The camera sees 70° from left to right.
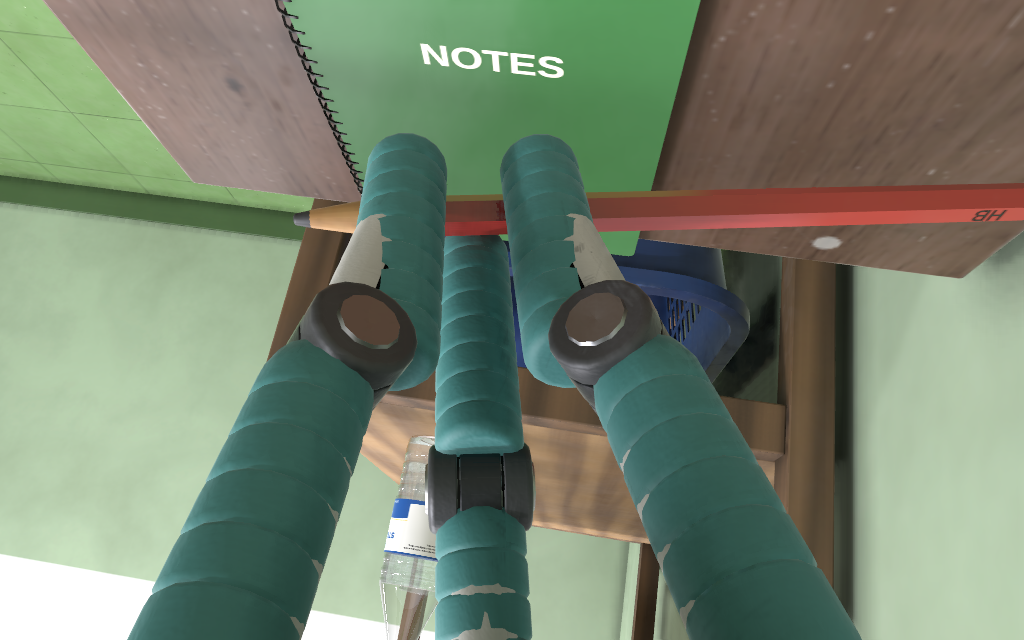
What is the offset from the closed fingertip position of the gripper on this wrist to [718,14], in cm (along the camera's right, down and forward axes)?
(7.9, -9.2, 13.1)

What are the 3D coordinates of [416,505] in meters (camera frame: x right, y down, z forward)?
(-0.089, 0.173, 0.687)

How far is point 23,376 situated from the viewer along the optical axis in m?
2.314

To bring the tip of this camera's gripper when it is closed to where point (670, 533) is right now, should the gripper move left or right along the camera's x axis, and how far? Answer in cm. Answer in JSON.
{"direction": "right", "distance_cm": 2.2}

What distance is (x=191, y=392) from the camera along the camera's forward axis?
2.273m

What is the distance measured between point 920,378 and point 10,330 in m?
2.673

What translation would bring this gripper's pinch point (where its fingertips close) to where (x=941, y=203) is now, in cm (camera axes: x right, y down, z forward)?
(9.0, -0.8, 1.5)

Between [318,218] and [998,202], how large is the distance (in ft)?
0.431

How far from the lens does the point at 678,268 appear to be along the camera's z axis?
0.715m

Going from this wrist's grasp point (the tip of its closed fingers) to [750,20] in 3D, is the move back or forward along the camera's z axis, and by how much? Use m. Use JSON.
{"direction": "forward", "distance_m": 0.131}

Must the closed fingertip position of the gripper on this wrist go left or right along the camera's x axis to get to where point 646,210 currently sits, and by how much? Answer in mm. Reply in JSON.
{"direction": "right", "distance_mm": 32}

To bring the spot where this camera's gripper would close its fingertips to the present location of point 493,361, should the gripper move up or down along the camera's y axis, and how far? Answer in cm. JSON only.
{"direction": "down", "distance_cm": 2.2}

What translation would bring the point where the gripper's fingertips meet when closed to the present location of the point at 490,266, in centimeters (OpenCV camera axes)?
(0.3, 0.5, 0.6)

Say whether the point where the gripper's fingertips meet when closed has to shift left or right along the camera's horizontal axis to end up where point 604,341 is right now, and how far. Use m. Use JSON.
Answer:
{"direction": "right", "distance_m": 0.018}

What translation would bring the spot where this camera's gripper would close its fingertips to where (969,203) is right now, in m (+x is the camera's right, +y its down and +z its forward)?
(0.096, -0.008, 0.016)

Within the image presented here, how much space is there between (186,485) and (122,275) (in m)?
0.758

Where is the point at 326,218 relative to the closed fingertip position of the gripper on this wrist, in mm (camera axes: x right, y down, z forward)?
(-27, -3, 4)

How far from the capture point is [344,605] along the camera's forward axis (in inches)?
80.07

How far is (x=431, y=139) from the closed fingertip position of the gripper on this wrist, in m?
0.224

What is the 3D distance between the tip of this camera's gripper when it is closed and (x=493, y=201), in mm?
10
